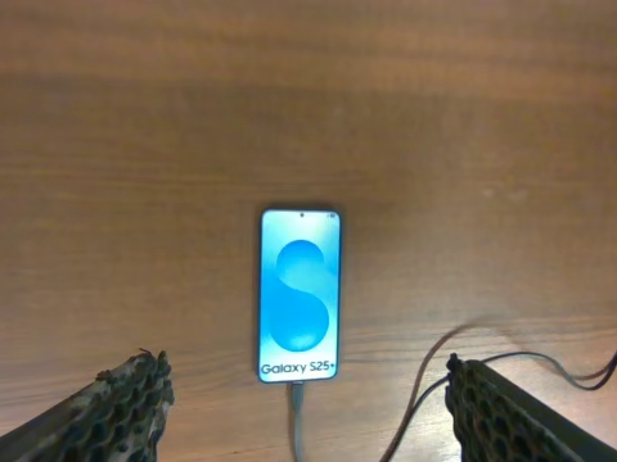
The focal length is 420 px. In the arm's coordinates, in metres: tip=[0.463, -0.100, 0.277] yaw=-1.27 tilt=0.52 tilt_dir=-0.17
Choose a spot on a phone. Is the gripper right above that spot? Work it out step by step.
Phone: pixel (300, 235)
Spot straight below the gripper: (232, 270)
Error right in the image ≈ 0.059 m
Error up in the image ≈ 0.033 m
Image right, in the arm's axes = (cos(yaw), sin(yaw)) = (cos(-1.27), sin(-1.27)) = (0.296, -0.955)
Image up, in the arm's axes = (-sin(yaw), cos(yaw)) = (0.955, 0.296)
Move = error right × image right + error up × image up = 0.059 × (0.296, -0.955) + 0.033 × (0.955, 0.296) = (0.049, -0.047) m
Goal = tip + move = (0.463, -0.100) + (0.049, -0.047) = (0.512, -0.147) m
Distance to move = √(0.049² + (-0.047)²) = 0.068 m
Lined up (within 0.02 m)? 0.068 ≥ 0.02, so no
